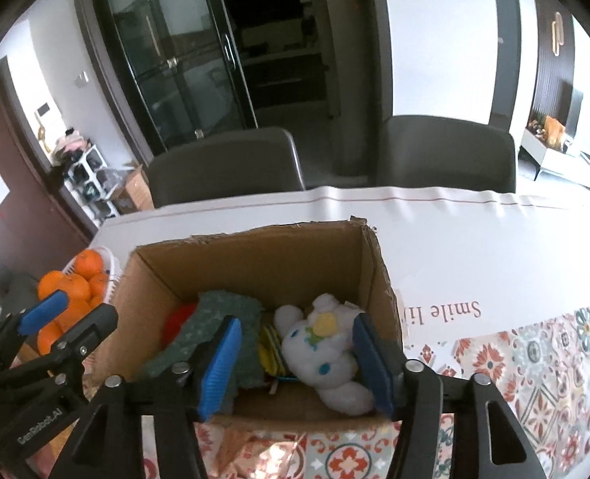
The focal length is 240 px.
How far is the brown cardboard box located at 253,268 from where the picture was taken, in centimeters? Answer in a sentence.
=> Seen from the camera, the brown cardboard box located at 253,268 lies at a depth of 23.2 cm.
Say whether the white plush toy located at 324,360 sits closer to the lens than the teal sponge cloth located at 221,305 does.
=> yes
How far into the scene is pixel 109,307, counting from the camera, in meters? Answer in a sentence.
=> Pixel 109,307 sits 0.112 m from the camera.
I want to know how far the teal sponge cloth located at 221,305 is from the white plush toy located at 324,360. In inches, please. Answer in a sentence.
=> Measured in 3D, the distance from the teal sponge cloth located at 221,305 to the white plush toy located at 324,360 is 4.5 in.
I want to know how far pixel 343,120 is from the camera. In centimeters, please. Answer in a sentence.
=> Seen from the camera, pixel 343,120 lies at a depth of 135.3 cm.
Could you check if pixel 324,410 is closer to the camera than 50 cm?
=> yes
